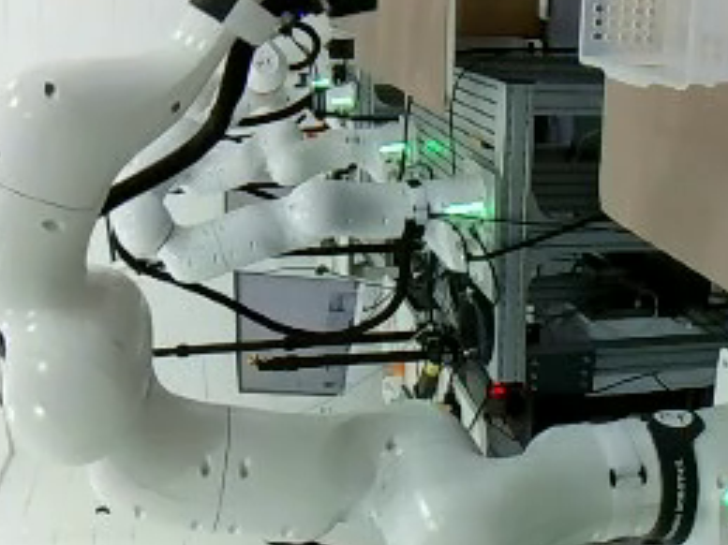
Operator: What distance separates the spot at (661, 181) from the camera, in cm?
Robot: ~87 cm
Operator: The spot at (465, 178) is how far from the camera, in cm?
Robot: ~204 cm
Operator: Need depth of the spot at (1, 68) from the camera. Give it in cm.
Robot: ~423 cm
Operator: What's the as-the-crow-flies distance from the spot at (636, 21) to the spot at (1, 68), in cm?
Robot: ~391 cm
